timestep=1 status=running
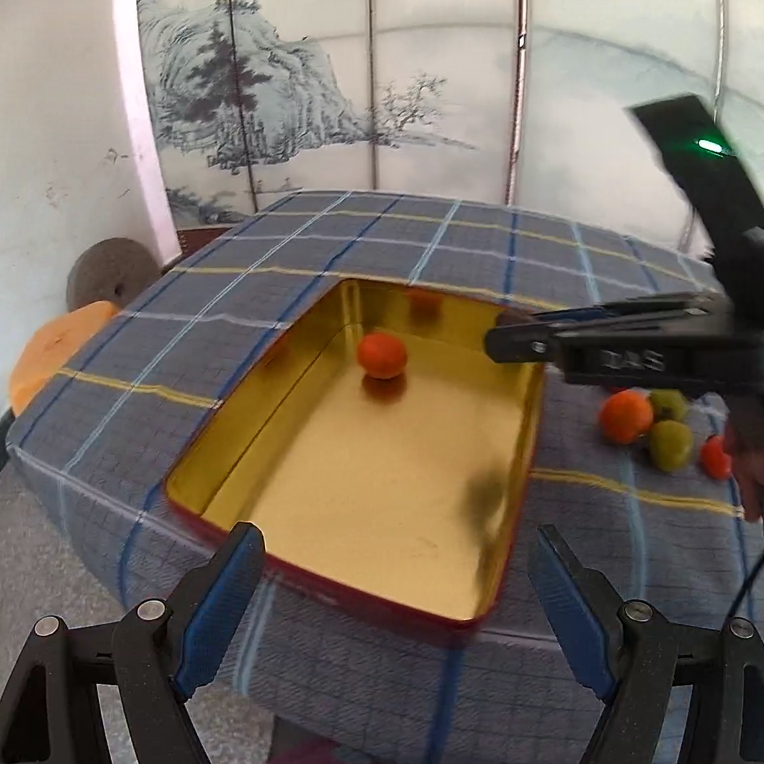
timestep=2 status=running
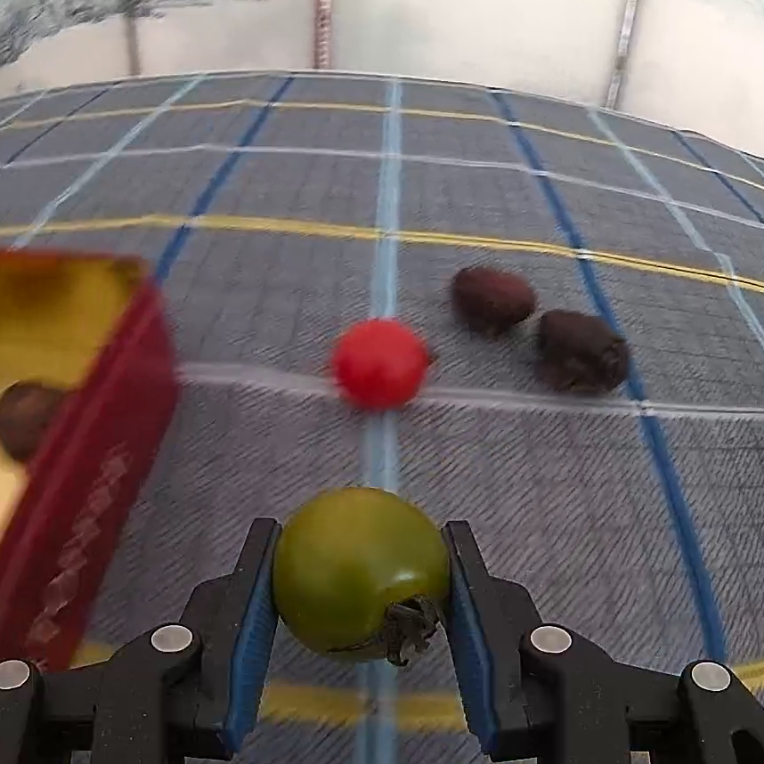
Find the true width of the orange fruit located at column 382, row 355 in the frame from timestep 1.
The physical width of the orange fruit located at column 382, row 355 in the frame from timestep 1 comes out to 39 millimeters.

